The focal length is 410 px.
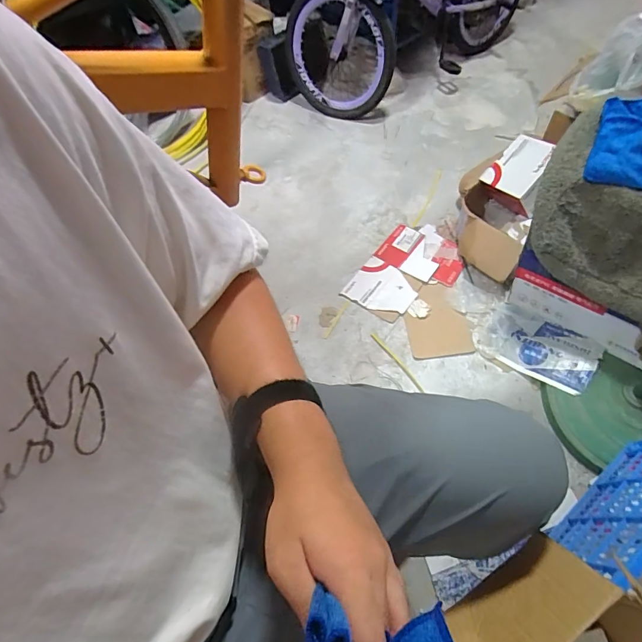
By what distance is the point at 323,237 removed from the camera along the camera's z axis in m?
1.395

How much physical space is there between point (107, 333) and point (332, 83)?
173.2 centimetres

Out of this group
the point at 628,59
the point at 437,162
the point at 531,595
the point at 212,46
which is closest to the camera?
the point at 531,595

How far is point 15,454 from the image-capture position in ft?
0.710

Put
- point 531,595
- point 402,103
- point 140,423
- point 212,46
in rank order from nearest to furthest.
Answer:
point 140,423, point 531,595, point 212,46, point 402,103

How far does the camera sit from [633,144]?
30.88 inches

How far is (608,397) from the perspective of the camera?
0.954 m

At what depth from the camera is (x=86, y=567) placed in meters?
0.258

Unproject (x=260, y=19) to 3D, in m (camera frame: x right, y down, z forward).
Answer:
(-0.187, -1.052, 1.559)

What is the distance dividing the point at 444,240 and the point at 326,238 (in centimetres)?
38.9

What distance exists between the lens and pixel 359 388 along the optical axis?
1.514 ft

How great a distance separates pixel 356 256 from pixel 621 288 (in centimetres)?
75.5

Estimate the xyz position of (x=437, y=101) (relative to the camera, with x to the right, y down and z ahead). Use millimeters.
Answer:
(480, -869, 1633)

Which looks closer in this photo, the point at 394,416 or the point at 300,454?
the point at 300,454

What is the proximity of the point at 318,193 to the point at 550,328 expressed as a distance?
915mm

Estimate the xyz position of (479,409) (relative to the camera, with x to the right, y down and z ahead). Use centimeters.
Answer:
(18.1, 10.0, 43.2)

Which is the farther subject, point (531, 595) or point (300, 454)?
point (531, 595)

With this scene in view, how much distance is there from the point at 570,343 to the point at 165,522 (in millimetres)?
1091

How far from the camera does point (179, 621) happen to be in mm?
305

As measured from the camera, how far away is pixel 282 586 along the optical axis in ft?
0.763

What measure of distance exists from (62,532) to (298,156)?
1.541 meters

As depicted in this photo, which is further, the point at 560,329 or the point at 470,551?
the point at 560,329

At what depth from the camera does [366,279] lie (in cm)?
128.7
